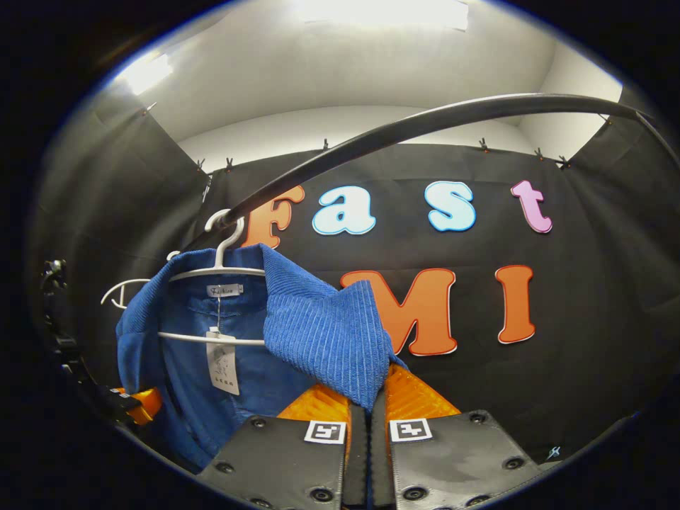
With the spot at (497, 363) set to zero depth, the spot at (484, 204) sits at 10 inches.
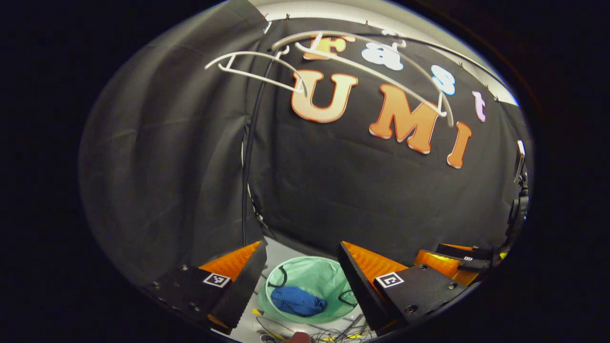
With the spot at (421, 117) set to zero depth, the spot at (319, 226) sits at 17 inches.
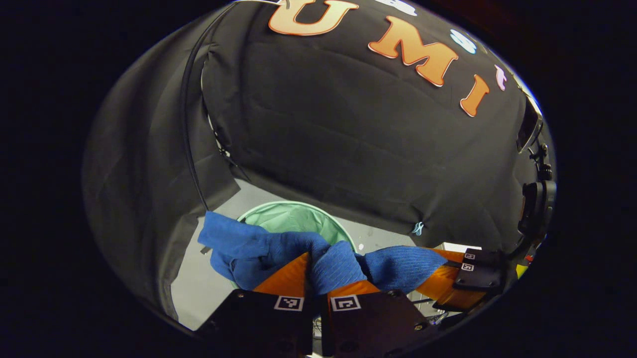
With the spot at (308, 115) set to zero depth, the spot at (257, 137) sits at 5 inches.
